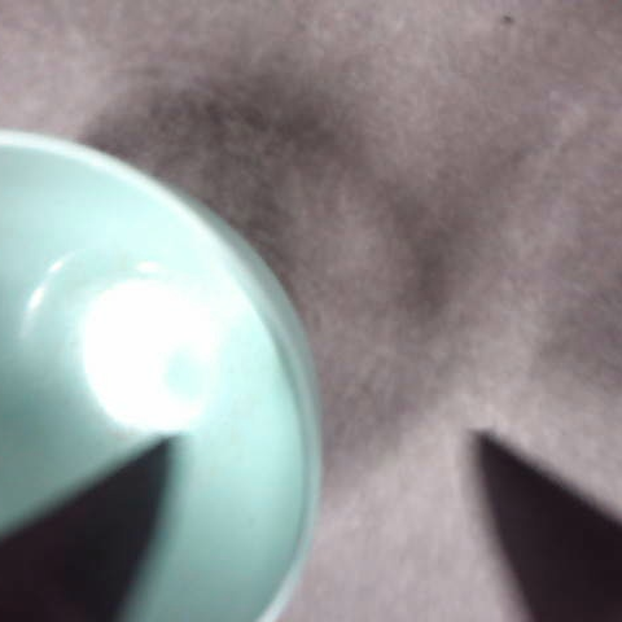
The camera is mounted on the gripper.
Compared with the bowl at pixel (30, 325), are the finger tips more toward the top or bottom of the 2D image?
The finger tips are closer to the bottom edge than the bowl at pixel (30, 325).

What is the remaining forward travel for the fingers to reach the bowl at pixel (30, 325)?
About 41 millimetres, forward only.

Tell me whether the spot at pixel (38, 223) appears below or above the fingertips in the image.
In the image, the spot at pixel (38, 223) is above the fingertips.

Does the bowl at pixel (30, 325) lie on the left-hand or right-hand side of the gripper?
The bowl at pixel (30, 325)? left.

